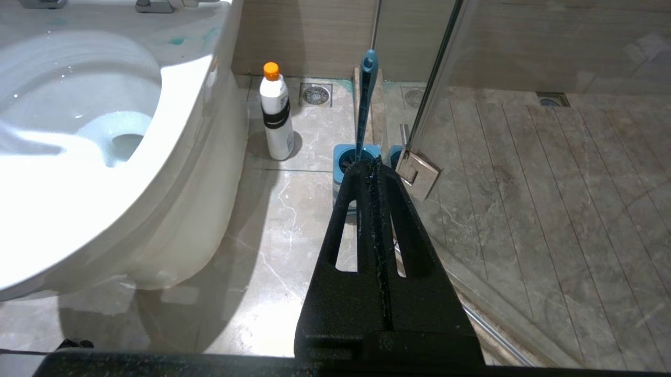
the depth at the point at (61, 66) in mm? Tell me briefly. -> The camera is 541 mm from the point at (61, 66).
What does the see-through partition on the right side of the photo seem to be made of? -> It seems to be made of clear glass.
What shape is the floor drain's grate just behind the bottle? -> The grate is round, set in a square frame.
is the camera less than 1200 mm away from the spot @ (277, 118)
Write 1 for yes and 0 for no. -> 1
Is the point at (514, 308) more remote from the camera than the point at (468, 29)? Write 1 for yes and 0 for no. -> 1
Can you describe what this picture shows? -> A black gripper points down into a bathroom with a white toilet on the left, a white bottle with an orange cap and a blue-handled brush on the tiled floor, and a shower area on the right.
How far back from the lens is the point at (137, 277) in mm? Tell me briefly. -> Its depth is about 573 mm.
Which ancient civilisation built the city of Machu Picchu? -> The Inca
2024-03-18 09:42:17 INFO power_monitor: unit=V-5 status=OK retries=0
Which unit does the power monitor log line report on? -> The log line reports on unit V-5.
